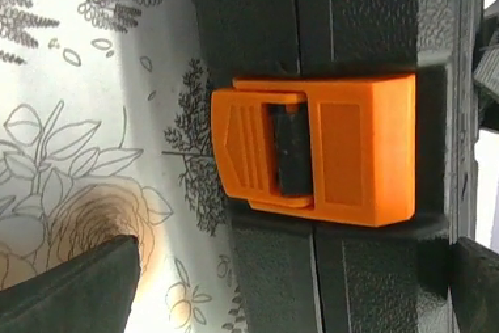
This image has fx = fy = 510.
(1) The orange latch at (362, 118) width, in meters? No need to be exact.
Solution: 0.04 m
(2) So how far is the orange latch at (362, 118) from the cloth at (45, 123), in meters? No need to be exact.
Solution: 0.08 m
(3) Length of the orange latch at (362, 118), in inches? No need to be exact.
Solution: 2 in
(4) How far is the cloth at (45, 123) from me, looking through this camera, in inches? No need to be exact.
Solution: 5 in
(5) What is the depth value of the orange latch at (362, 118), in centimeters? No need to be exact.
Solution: 12 cm
